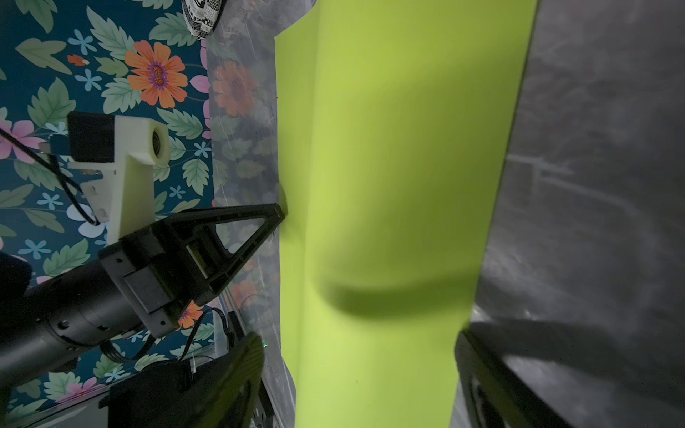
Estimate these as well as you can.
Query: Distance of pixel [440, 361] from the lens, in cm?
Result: 10.2 cm.
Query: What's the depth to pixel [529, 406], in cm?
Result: 5.7 cm.
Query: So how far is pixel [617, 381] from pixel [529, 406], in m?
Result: 0.028 m.
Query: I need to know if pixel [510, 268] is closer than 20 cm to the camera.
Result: Yep.
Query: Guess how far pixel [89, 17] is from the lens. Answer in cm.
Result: 39.3 cm.
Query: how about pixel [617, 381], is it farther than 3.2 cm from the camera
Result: Yep.
